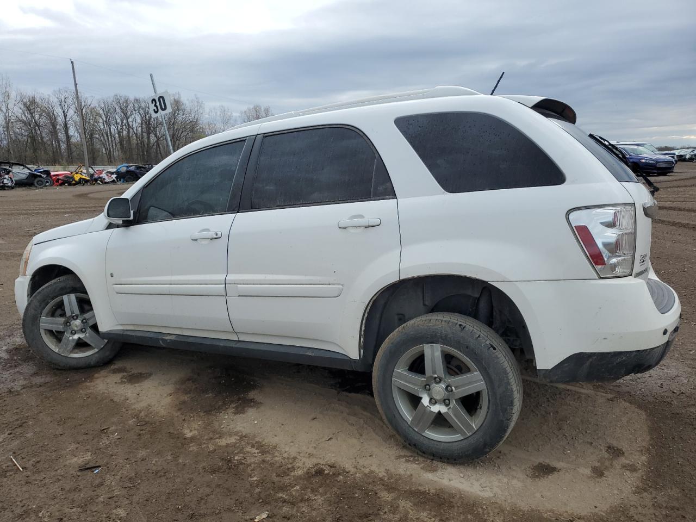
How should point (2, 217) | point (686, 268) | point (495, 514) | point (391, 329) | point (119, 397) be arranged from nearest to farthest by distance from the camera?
point (495, 514) < point (391, 329) < point (119, 397) < point (686, 268) < point (2, 217)

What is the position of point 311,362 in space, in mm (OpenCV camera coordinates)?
(-220, 616, 3145)

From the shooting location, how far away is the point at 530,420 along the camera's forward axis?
10.7 feet

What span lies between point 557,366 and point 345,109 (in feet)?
6.42

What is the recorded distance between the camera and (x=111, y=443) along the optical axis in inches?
124

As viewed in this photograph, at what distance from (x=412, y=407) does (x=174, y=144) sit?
81.4m

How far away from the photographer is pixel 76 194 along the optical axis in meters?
27.5

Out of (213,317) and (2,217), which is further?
(2,217)

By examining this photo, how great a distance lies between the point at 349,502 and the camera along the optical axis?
2.52m

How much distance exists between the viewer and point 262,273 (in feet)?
10.5

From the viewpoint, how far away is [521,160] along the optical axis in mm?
2586

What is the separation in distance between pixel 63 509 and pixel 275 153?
229 centimetres

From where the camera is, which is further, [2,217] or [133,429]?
[2,217]

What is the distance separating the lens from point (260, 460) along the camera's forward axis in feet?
9.55

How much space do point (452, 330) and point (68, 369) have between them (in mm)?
3366

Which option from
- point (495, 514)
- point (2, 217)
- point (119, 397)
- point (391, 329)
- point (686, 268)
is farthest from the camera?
point (2, 217)

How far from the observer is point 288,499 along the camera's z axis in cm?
255

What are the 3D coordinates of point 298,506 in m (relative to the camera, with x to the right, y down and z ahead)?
(-0.24, 1.19, 2.50)

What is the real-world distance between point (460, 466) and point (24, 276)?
3.87 metres

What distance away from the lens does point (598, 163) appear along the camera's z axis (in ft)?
8.28

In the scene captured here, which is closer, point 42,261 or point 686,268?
point 42,261

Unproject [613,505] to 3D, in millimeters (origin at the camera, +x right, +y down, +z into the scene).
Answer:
(1247, 1152, 2434)

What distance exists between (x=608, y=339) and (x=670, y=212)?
12.5 meters
